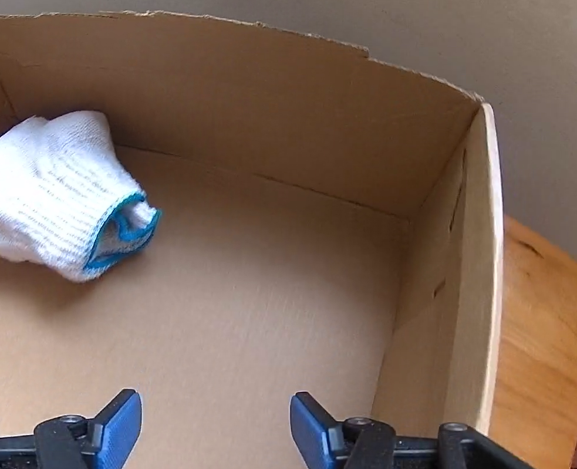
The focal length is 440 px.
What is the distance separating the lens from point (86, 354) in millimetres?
206

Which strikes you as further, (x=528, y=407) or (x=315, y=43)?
(x=528, y=407)

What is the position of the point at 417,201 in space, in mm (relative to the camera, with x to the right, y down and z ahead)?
(74, -21, 245)

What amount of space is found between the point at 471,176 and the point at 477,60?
0.266m

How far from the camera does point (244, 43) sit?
187 millimetres

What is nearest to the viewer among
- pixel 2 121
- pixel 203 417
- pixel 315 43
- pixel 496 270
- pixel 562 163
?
pixel 496 270

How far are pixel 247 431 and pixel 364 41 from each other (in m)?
0.370

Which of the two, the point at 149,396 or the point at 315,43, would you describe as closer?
the point at 315,43

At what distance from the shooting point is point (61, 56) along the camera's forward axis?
0.699ft

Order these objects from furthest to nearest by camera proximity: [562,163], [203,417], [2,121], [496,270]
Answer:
[562,163] → [2,121] → [203,417] → [496,270]

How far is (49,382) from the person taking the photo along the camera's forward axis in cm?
19.5

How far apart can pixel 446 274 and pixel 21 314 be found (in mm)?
221

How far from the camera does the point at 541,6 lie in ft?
0.962

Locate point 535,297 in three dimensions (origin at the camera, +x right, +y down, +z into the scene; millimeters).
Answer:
(167, 35, 258)

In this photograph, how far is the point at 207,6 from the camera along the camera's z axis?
1.395 feet

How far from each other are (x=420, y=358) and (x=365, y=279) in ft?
0.256

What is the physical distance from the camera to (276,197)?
10.41 inches

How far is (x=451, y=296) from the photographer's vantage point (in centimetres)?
16.1

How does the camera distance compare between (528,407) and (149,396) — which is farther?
(528,407)

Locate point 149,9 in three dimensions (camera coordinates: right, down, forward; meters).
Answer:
(-0.150, -0.271, 0.447)

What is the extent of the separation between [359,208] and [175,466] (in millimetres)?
178

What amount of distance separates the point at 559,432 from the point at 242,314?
211 mm

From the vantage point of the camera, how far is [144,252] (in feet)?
0.780
